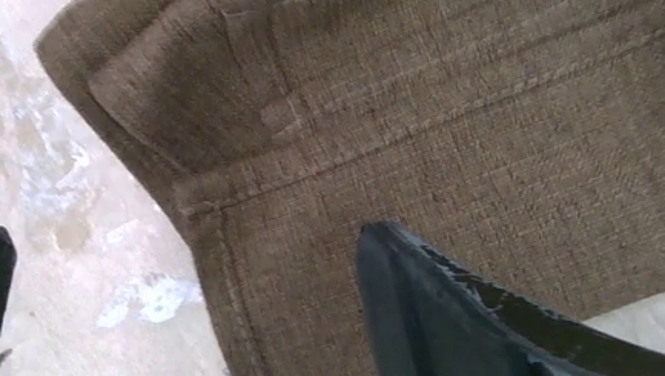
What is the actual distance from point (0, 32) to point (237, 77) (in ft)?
0.28

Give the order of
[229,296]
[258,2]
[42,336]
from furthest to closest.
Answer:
[42,336] > [229,296] > [258,2]

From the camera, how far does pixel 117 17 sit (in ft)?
0.56

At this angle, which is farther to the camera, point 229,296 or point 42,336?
point 42,336

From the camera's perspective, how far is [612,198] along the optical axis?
0.18 metres

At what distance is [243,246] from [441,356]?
9.0cm

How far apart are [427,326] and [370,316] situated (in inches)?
1.74

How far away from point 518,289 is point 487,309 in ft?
0.28

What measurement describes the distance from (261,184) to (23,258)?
89mm

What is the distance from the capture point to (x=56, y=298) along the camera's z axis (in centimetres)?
21.0

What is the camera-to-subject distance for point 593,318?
0.619ft

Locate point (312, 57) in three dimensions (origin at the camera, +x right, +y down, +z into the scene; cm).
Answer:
(-0.6, -3.5, 17.6)

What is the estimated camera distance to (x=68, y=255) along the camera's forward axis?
0.21 metres

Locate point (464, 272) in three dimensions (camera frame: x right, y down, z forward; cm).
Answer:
(2.2, 1.4, 12.0)

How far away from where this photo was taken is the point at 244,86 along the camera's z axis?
177mm

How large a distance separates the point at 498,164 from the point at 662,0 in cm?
5.5

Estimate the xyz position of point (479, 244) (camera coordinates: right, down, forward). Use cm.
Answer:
(3.7, 1.4, 18.2)

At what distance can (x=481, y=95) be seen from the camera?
177 millimetres

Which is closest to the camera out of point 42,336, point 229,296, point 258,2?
point 258,2

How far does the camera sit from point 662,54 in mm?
170

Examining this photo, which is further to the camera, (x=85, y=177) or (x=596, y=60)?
(x=85, y=177)

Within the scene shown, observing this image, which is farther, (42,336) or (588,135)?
(42,336)

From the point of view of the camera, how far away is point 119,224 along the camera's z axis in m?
0.20
